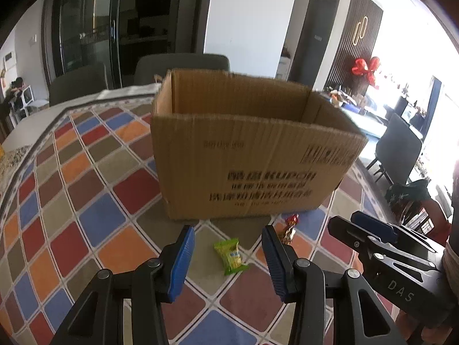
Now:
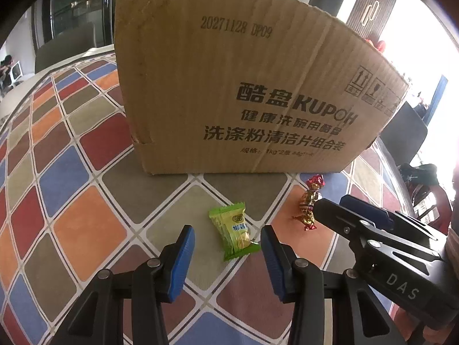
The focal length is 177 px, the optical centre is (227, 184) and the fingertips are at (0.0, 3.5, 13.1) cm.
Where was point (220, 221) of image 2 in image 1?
[221, 251]
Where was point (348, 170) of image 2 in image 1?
[326, 205]
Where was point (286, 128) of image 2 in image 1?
[262, 190]
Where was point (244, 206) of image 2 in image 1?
[238, 240]
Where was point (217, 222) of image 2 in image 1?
[219, 251]
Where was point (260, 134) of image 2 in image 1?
[245, 195]
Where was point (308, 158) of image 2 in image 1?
[284, 204]
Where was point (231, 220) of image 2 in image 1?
[229, 250]
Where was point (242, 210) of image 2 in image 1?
[236, 243]
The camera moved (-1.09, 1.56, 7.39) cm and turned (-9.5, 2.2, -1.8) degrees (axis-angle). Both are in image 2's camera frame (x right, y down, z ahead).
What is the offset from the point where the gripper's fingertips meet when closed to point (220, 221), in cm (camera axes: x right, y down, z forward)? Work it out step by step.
Same point in image 1: (221, 251)
Lens distortion: small
Corrected for the turn = (221, 251) rotated by (9.5, -2.2, 1.8) degrees = (213, 219)
Disparity in x = 213 - 220 = -7 px, too small to triangulate
Depth ≈ 13.3 cm
Right of the camera = (x - centre x) × depth / focal length = (220 - 227) × 13.3 / 177 = -0.5 cm
Down from the camera = (y - centre y) × depth / focal length = (221 - 184) × 13.3 / 177 = 2.8 cm
From the fingertips = (right, down, depth) - fingertips = (-0.5, 2.8, 13.3) - (0.0, 3.5, 13.1) = (-0.5, -0.7, 0.2) cm
Is that point where the fingertips would close? yes
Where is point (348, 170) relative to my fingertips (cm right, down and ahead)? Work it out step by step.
Same point in image 1: (326, 205)
Lens distortion: too large to triangulate
Depth ≈ 21.4 cm
Right of the camera ≈ 17.6 cm
Down from the camera ≈ -2.0 cm
From the fingertips = (right, down, depth) - fingertips = (17.6, -2.0, 21.4) - (0.0, 3.5, 13.1) = (17.6, -5.5, 8.3) cm
Is that point where the fingertips would close? no
